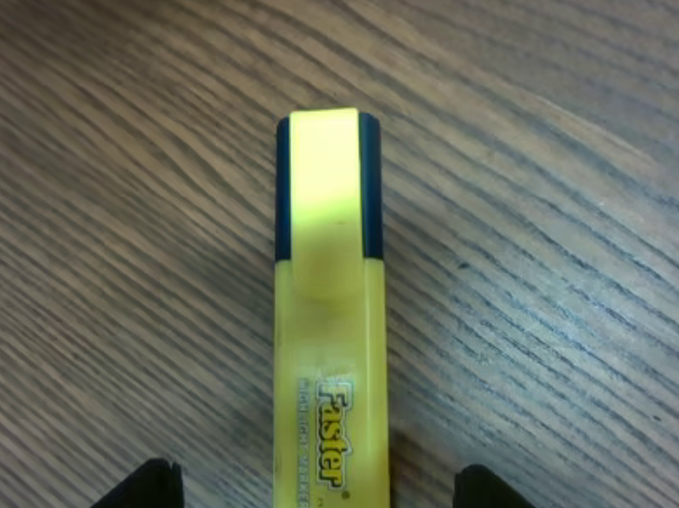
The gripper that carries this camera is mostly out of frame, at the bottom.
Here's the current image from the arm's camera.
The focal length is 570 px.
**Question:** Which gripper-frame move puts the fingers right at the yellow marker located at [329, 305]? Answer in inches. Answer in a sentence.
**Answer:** Expressed in the hand's own frame, the displacement to the yellow marker is 0.1 inches right, 0.7 inches up and 1.3 inches forward.

